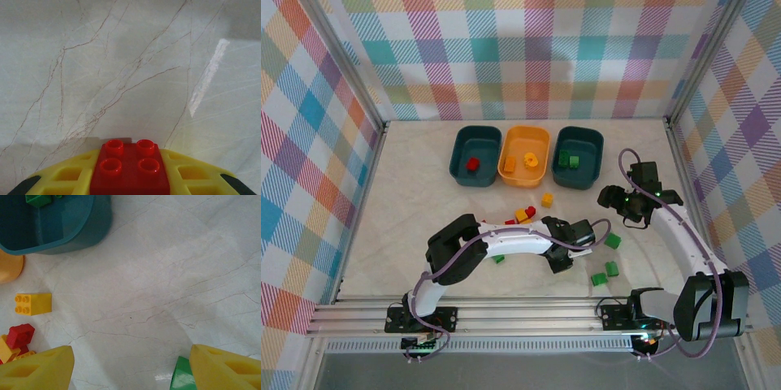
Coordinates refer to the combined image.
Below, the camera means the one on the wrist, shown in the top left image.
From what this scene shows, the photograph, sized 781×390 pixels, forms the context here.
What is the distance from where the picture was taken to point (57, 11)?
75 mm

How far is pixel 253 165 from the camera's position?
0.090m

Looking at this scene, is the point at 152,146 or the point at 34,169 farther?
the point at 34,169

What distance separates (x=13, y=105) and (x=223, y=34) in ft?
0.381

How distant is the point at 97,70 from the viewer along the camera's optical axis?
0.082 meters

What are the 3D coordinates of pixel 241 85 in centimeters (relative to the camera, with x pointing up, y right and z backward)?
(0.6, 5.6, -7.8)

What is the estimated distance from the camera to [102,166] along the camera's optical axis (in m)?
0.068

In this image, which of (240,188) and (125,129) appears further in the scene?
(125,129)

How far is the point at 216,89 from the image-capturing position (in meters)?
0.080

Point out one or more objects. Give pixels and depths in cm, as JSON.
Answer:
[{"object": "red brick", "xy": [130, 168], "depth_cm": 7.1}]

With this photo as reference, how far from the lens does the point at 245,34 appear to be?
2.82 inches

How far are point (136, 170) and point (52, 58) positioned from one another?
0.068 m

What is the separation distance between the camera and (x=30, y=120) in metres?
0.093

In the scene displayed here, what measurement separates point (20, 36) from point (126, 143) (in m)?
0.079

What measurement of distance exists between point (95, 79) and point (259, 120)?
88 millimetres

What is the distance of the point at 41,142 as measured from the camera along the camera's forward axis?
0.318 ft

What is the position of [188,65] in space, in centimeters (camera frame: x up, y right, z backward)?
(1.6, 2.9, -7.7)
